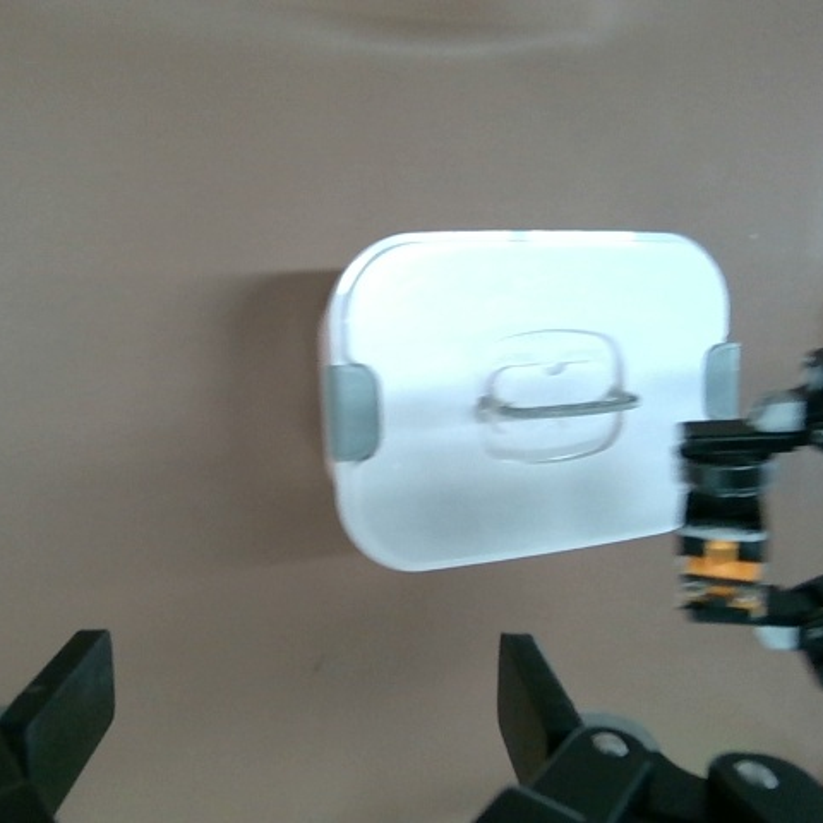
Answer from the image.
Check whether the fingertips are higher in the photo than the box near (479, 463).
no

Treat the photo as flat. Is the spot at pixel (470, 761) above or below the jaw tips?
below

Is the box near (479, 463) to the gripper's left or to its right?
right

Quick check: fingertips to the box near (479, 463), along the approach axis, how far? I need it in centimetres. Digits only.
31.4

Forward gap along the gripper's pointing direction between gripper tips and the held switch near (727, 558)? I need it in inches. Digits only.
3.4

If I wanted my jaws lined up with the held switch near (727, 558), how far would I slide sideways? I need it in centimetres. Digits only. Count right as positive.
15.4

